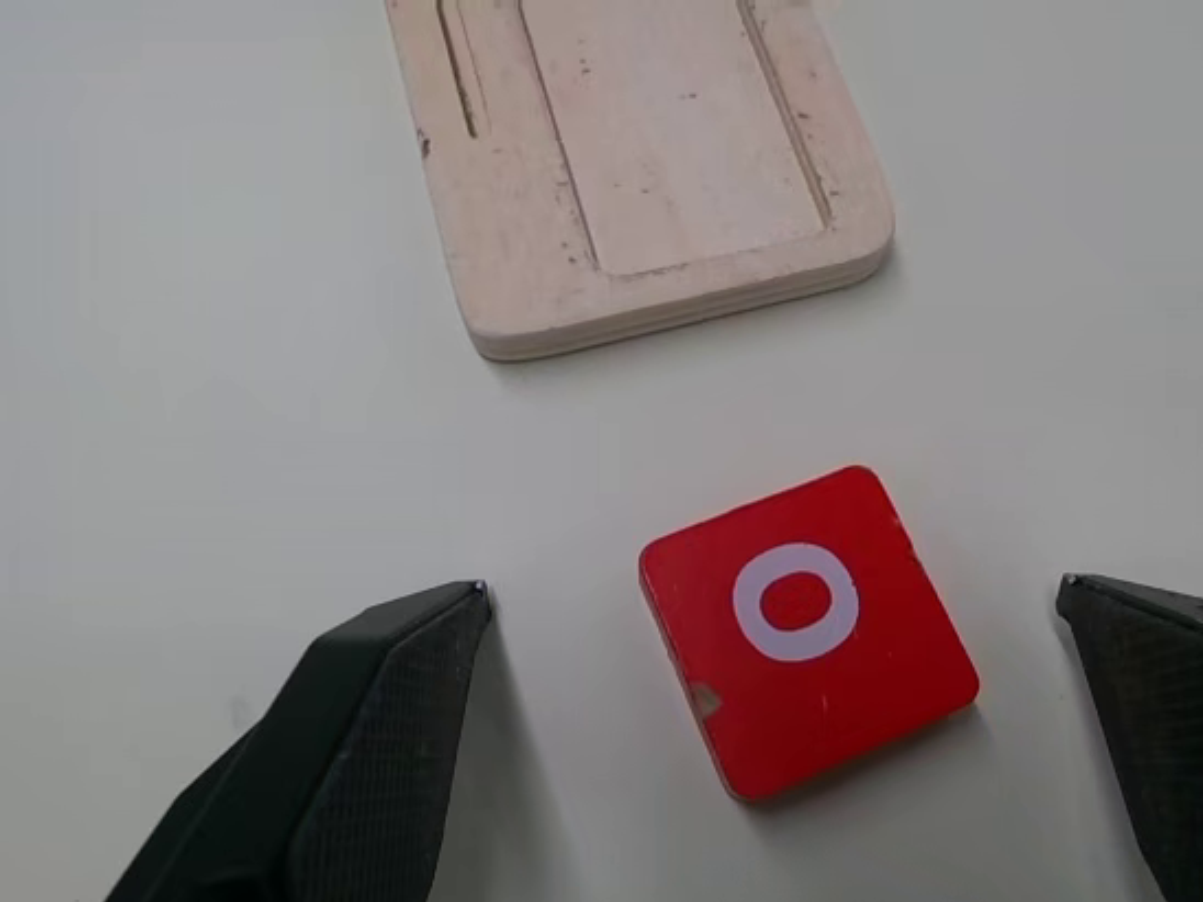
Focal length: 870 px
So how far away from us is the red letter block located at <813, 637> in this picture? ~9.3 centimeters
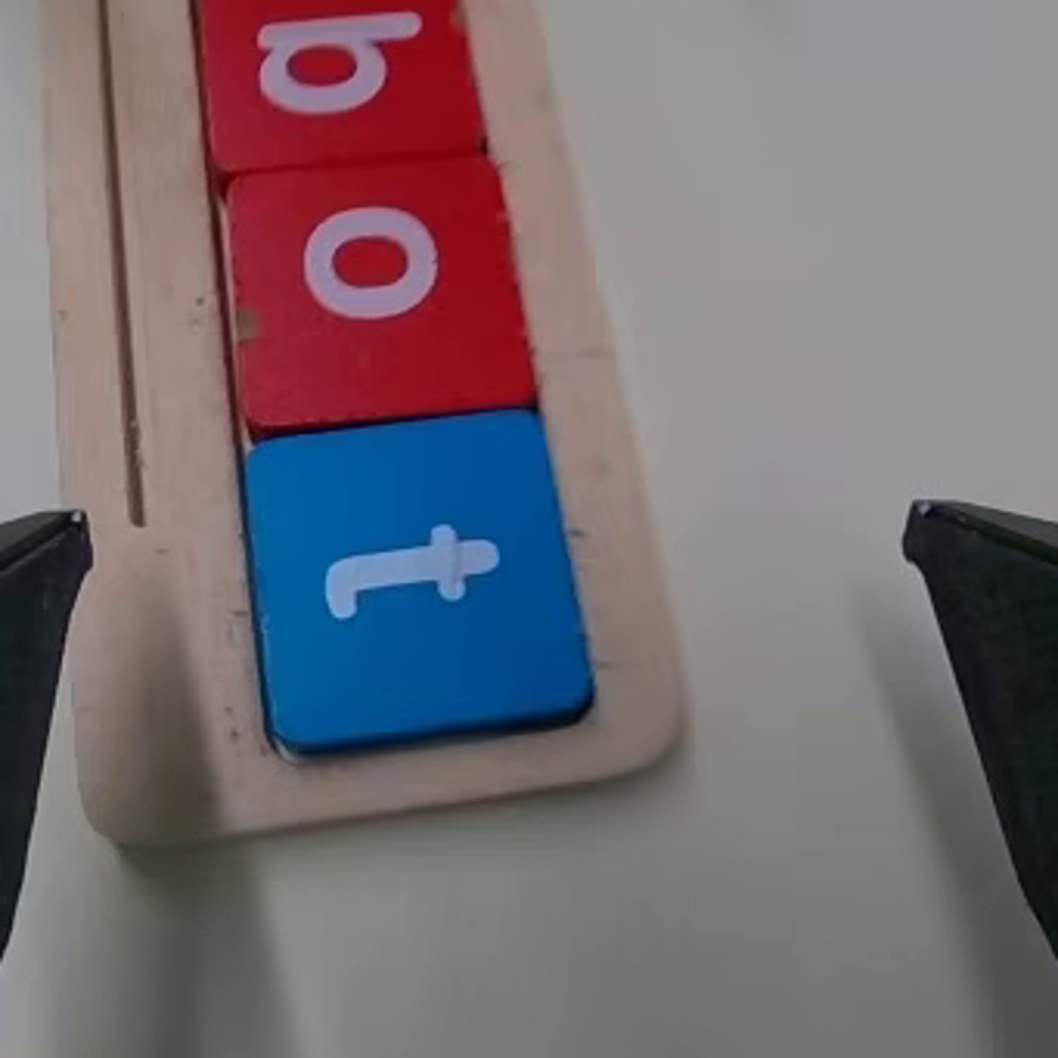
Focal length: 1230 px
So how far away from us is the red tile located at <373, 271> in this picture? ~12.9 centimeters
